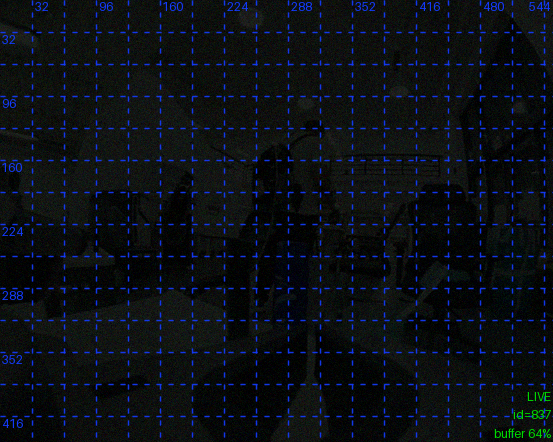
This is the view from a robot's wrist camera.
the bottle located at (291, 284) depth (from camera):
0.2 m.
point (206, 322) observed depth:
0.4 m.
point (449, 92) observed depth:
2.8 m.
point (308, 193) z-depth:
1.2 m.
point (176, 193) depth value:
2.6 m.
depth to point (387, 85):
4.0 m.
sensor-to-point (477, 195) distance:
2.6 m.
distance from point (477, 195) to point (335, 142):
4.9 m.
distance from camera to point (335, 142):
6.1 m.
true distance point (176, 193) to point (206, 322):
2.7 m.
